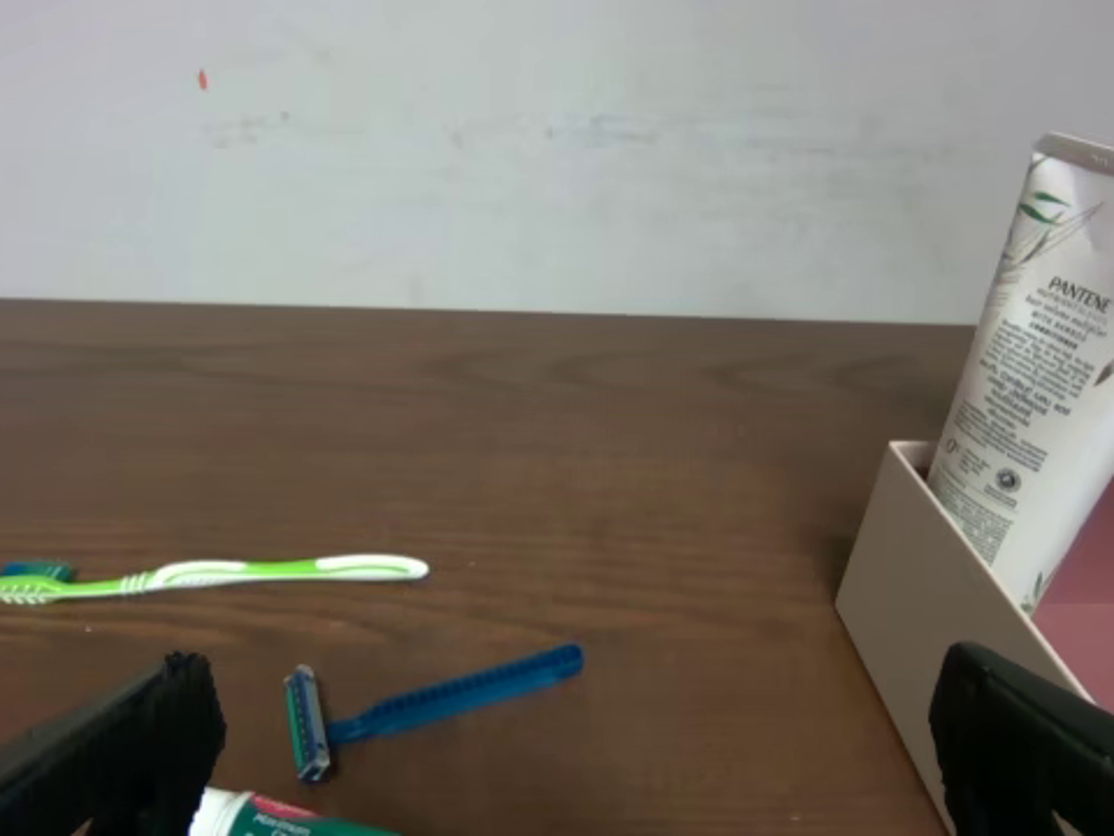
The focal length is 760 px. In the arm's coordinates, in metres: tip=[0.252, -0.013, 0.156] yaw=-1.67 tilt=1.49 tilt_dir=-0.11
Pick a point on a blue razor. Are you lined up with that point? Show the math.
Blue razor: pixel (451, 697)
Going straight down, the gripper lands: below the image
Offset right in the image ≈ -0.028 m
Offset up in the image ≈ 0.130 m
Image right, in the arm's axes = (cos(yaw), sin(yaw)) = (cos(-1.67), sin(-1.67)) = (-0.099, -0.995)
Image up, in the arm's axes = (-sin(yaw), cos(yaw)) = (0.995, -0.099)
Move = offset right × image right + offset up × image up = -0.028 × (-0.099, -0.995) + 0.130 × (0.995, -0.099) = (0.132, 0.015) m
Goal = tip + move = (0.252, -0.013) + (0.132, 0.015) = (0.384, 0.002) m
Length of the move = √(0.132² + 0.015²) = 0.133 m
Lined up (within 0.02 m)? 0.133 ≥ 0.02, so no
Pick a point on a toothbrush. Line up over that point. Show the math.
Toothbrush: pixel (33, 581)
Going straight down, the gripper lands: below the image
Offset right in the image ≈ -0.219 m
Offset up in the image ≈ 0.182 m
Image right, in the arm's axes = (cos(yaw), sin(yaw)) = (cos(-1.67), sin(-1.67)) = (-0.099, -0.995)
Image up, in the arm's axes = (-sin(yaw), cos(yaw)) = (0.995, -0.099)
Move = offset right × image right + offset up × image up = -0.219 × (-0.099, -0.995) + 0.182 × (0.995, -0.099) = (0.203, 0.200) m
Goal = tip + move = (0.252, -0.013) + (0.203, 0.200) = (0.455, 0.187) m
Length of the move = √(0.203² + 0.200²) = 0.285 m
Lined up before the move (within 0.02 m)? 0.285 ≥ 0.02, so no
